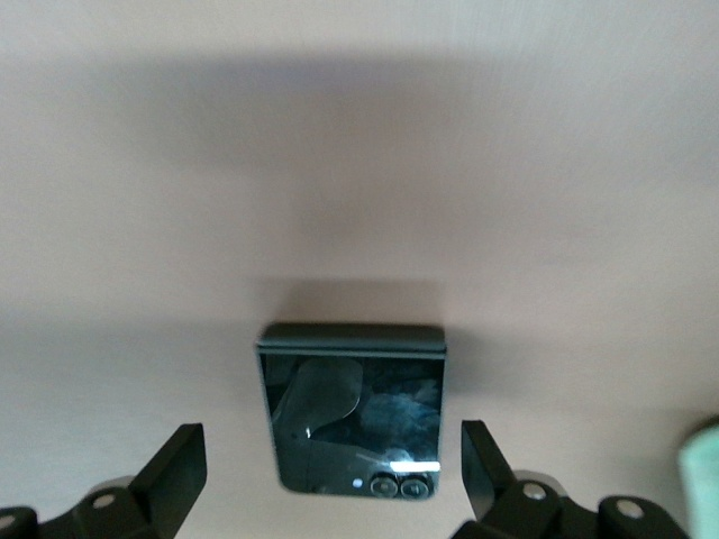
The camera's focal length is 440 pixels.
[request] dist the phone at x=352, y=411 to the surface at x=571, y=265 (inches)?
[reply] 3.8
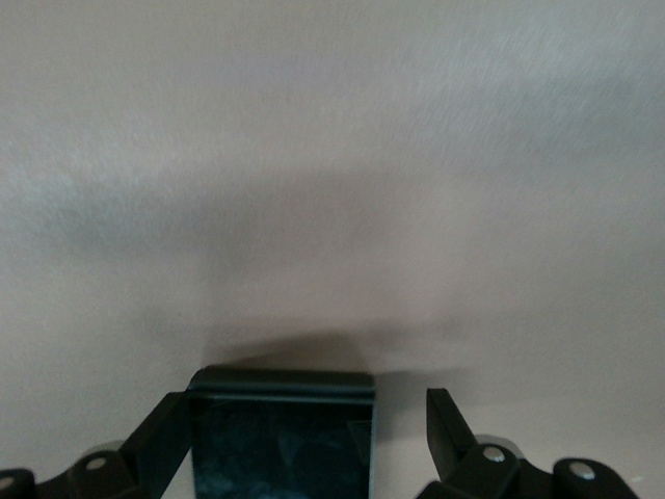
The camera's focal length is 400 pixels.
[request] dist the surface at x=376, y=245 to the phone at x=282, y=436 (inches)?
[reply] 3.1
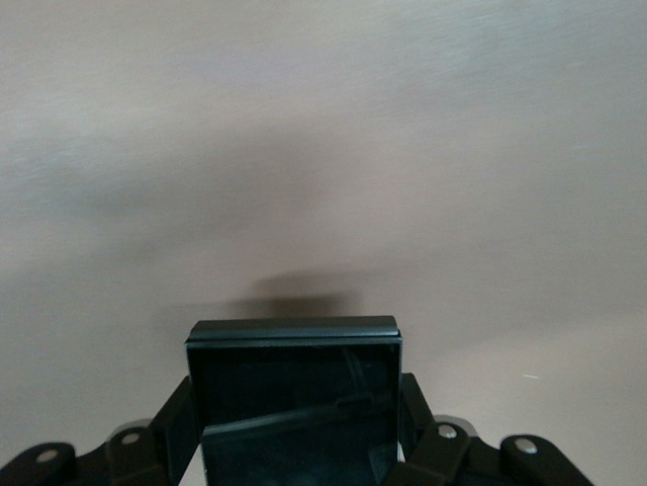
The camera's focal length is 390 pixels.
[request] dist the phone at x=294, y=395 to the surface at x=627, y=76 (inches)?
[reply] 6.8
